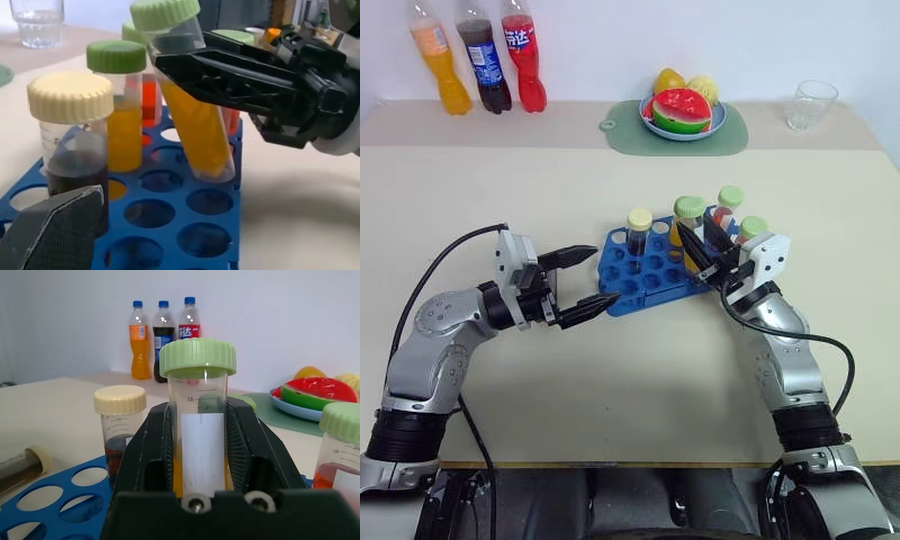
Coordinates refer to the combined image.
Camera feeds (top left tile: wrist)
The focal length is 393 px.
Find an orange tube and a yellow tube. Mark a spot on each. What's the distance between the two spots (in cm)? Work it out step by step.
Orange tube: at (122, 119), depth ≈ 24.3 cm
Yellow tube: at (187, 113), depth ≈ 23.0 cm
Difference across the image ≈ 4.1 cm
Depth difference = 24.3 - 23.0 = 1.3 cm
Total distance = √(difference across the image² + depth difference²) = √(4.1² + 1.3²) = 4.3 cm
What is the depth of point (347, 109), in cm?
22.3
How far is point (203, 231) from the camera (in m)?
0.213
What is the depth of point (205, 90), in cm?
20.9
